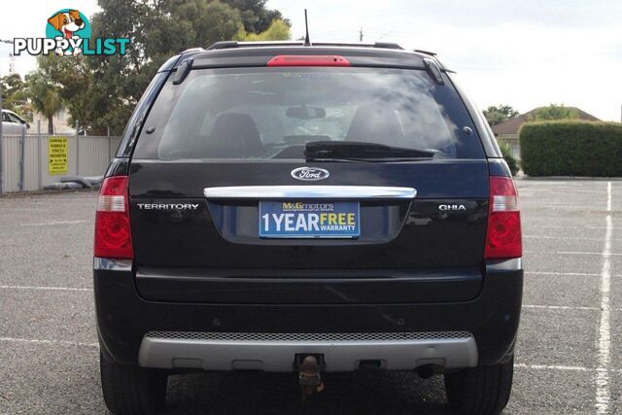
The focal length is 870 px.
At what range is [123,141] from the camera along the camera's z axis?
3809 mm

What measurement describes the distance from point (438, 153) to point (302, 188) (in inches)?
24.2

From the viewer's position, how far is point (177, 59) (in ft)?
13.4

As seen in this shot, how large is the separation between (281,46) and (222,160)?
794mm

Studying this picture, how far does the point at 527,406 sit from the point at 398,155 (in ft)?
5.59

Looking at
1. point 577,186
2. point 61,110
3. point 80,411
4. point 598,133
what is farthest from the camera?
point 61,110

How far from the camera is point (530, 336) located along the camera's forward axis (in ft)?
20.6

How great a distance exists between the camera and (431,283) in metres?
3.54

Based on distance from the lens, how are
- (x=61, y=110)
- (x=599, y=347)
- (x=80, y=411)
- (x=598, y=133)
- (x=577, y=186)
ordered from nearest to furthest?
(x=80, y=411) → (x=599, y=347) → (x=577, y=186) → (x=598, y=133) → (x=61, y=110)

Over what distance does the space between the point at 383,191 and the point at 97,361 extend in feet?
8.92

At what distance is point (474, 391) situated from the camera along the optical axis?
163 inches

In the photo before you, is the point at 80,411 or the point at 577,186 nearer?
the point at 80,411

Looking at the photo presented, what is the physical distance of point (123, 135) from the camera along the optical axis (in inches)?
151

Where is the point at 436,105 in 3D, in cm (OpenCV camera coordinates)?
(55, -45, 382)

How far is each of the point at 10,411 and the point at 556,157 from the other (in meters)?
41.2

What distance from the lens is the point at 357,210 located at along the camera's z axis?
3555 millimetres

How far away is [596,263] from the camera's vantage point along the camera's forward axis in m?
10.5

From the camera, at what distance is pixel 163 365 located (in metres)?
3.60

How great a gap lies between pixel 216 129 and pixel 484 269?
1.30 m

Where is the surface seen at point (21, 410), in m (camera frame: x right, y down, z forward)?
(-1.47, 1.04, 4.43)

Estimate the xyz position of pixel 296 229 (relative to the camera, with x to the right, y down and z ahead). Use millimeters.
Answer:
(-57, 91, 3541)

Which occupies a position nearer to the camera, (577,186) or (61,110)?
(577,186)
